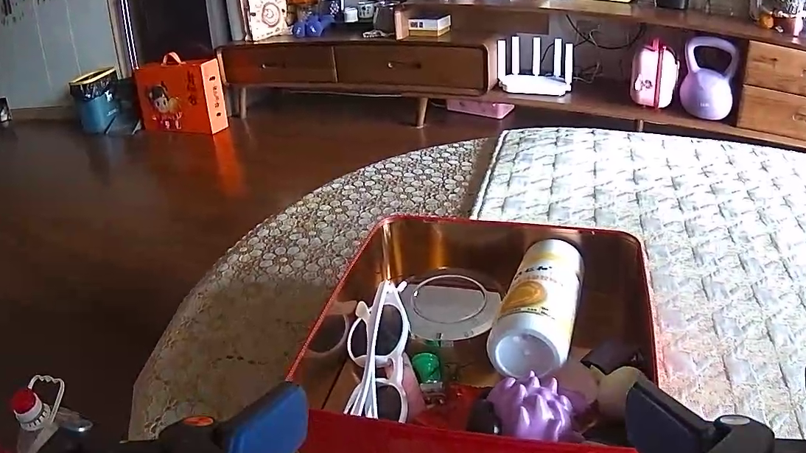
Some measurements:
(1) If you stood in front of the camera looking at it, would the quilted table cloth at 768,237 be on your left?
Solution: yes
(2) If a crop mistakenly cut the part of the quilted table cloth at 768,237 out of the photo, which half was removed, right or left?
Solution: right
